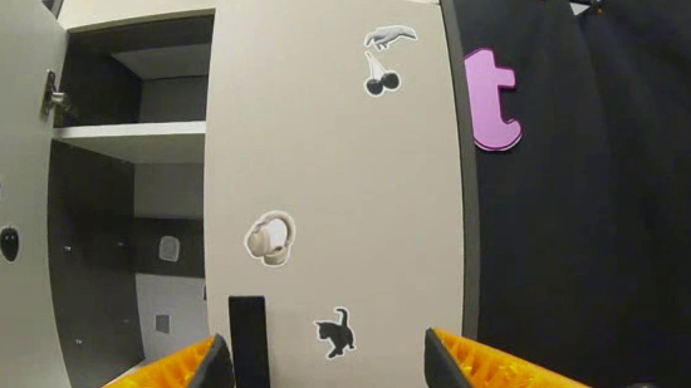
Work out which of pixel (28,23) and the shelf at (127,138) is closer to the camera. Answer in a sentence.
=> Measured from the camera, the closer of pixel (28,23) and the shelf at (127,138) is pixel (28,23).
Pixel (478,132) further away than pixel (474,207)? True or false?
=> true
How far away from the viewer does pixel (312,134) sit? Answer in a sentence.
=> Pixel (312,134) sits 15.9 in from the camera.
